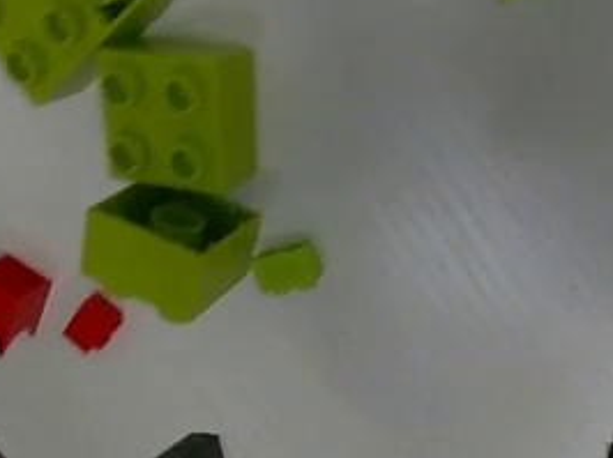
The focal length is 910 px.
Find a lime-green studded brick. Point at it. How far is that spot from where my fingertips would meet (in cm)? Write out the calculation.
Where the fingertips would meet: at (412, 456), depth ≈ 14.9 cm
Lime-green studded brick: at (178, 100), depth ≈ 20.8 cm
Forward = object depth − fingertip depth = 20.8 − 14.9 = 5.9 cm
Right of the fingertips ≈ -5.5 cm
Down from the fingertips ≈ -7.3 cm
Distance = √(forward² + right² + down²) = √(5.9² + (-5.5)² + (-7.3)²) = 10.9 cm
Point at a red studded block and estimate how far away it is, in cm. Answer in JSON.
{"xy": [5, 291], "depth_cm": 25.6}
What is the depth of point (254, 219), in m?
0.234
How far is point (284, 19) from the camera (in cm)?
21.3
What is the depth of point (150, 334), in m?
0.264
